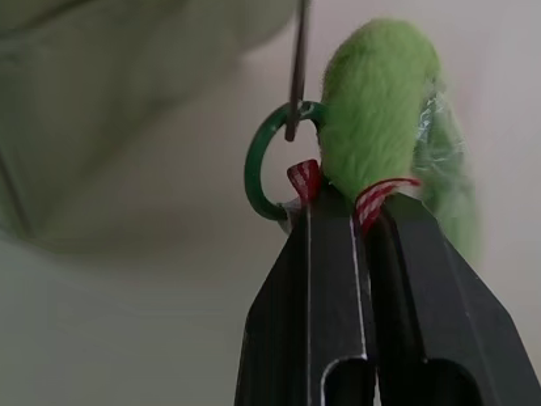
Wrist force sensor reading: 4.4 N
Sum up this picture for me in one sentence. A black robot gripper is at a fuzzy green plush item whose green ring meets a thin rod, against a pale background.
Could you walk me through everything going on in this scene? A black gripper reaches up from the bottom of the view to a fuzzy lime-green plush item with a red-and-white checked ribbon and a dark green ring. A thin, dark rod comes down from the top and meets the ring, and some clear, shiny plastic shows on the plush's right side. The background is plain and pale, with a blurry grey-green shape in the upper left.
please estimate depth for pixel (436, 278)
A rough figure will do. Reply in plain English. Along the camera's viewing axis, pixel (436, 278) is 7 centimeters out.
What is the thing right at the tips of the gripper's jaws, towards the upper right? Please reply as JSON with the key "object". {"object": "fuzzy plush item with a ribbon and a ring"}
The lime-green fuzzy plush keychain at (384, 122) or pixel (456, 223), farther from camera? Reply in plain English. Of the two, the lime-green fuzzy plush keychain at (384, 122) and pixel (456, 223), the farther is pixel (456, 223).
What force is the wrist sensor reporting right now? The wrist force sensor reads 4.4 N.
How far does pixel (325, 136) lie from the point of view of this shot? A rough figure will do. Reply in plain English. The camera sees pixel (325, 136) at a depth of 9 centimeters.
